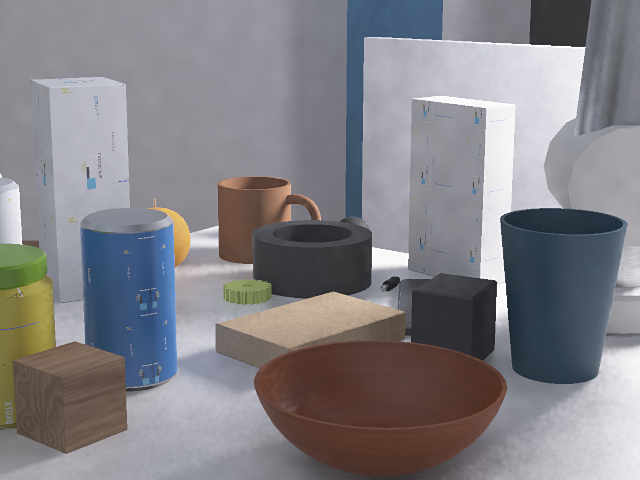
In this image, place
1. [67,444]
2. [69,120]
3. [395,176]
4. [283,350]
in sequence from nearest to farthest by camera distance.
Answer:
[67,444]
[283,350]
[69,120]
[395,176]

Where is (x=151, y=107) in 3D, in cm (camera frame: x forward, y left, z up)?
(369.8, 53.6, 42.1)

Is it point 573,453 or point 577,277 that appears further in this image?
point 577,277

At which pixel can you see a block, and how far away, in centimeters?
(70,396), 72.3 centimeters

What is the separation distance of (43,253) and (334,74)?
2.928m

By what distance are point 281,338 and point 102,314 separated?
0.138 metres

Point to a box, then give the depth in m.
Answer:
(76, 167), 1.024 m

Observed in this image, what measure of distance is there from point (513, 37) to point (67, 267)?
2759mm

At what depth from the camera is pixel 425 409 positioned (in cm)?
76.8

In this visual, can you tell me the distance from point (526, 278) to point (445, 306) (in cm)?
6.7

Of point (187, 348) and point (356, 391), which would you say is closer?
point (356, 391)

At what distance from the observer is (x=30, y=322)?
0.754 meters

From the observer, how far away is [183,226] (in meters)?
1.137

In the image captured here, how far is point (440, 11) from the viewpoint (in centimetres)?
313.4

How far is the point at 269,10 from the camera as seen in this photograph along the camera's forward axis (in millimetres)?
3609

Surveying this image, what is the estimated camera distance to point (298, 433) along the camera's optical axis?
2.201ft

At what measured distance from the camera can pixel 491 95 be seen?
1.459 m

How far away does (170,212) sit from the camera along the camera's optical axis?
3.736ft

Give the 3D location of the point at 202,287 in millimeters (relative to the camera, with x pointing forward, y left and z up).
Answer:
(1097, 111, -45)
